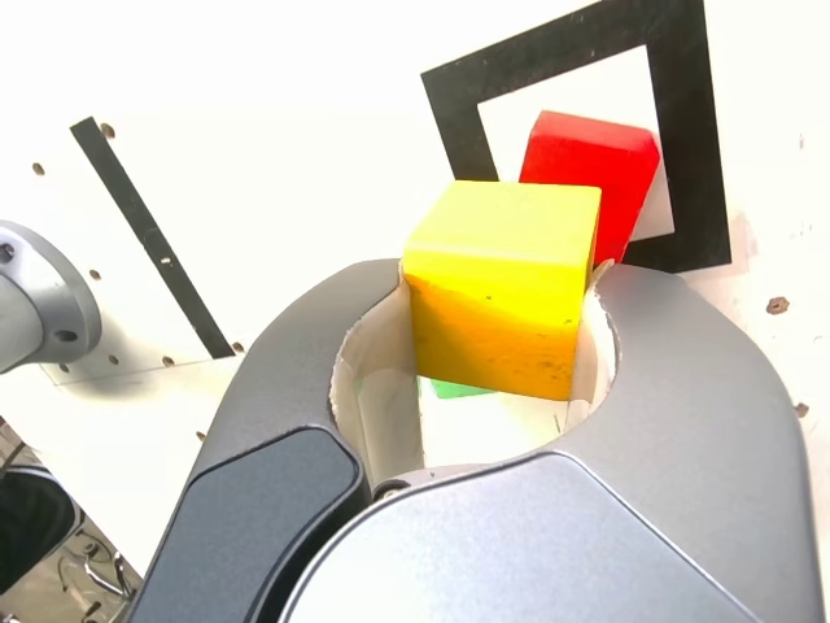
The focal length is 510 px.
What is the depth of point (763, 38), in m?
0.161
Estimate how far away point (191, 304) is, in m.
0.304
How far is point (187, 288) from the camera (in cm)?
29.8
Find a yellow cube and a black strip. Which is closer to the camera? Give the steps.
Yellow cube: pixel (499, 258), depth ≈ 10.1 cm
Black strip: pixel (87, 135), depth ≈ 26.3 cm
Compare the depths: 10.1 < 26.3
Closer to the camera: yellow cube
